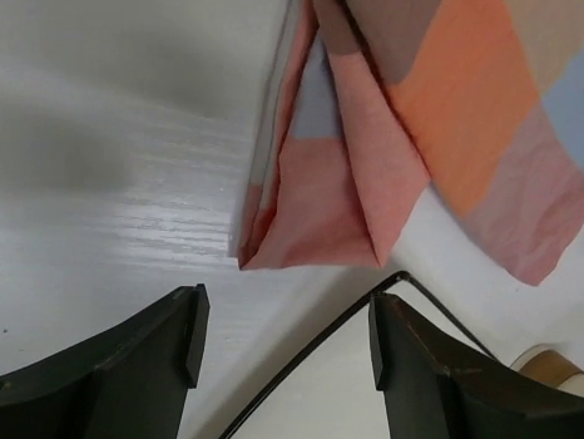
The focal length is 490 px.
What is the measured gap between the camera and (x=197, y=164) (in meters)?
0.174

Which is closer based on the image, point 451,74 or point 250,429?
point 451,74

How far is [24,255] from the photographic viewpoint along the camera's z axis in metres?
0.159

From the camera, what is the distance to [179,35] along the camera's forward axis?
0.150 meters

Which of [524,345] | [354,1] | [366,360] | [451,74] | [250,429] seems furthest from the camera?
[524,345]

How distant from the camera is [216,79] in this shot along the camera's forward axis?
16.2cm

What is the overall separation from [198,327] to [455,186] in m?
0.143

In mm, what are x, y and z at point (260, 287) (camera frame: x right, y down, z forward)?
(-14, 30, 217)

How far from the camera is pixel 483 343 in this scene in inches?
13.98

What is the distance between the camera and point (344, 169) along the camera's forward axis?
0.654 ft

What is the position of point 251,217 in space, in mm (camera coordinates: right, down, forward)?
(-16, -1, 192)

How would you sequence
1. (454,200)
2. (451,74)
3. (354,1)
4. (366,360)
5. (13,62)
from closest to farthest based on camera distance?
1. (13,62)
2. (354,1)
3. (451,74)
4. (454,200)
5. (366,360)

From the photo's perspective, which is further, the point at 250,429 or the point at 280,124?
the point at 250,429

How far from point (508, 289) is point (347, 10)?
0.251m

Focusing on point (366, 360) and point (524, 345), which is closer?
point (366, 360)

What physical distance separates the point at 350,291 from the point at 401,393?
0.469ft

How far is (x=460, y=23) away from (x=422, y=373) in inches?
5.64

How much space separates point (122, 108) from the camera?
6.01 inches

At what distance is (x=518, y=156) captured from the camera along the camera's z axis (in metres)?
0.251

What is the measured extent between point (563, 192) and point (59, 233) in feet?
0.886

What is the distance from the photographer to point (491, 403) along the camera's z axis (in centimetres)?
6.4

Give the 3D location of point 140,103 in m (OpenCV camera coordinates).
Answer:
(-0.046, -0.036, 0.154)

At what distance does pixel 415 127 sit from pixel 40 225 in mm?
138
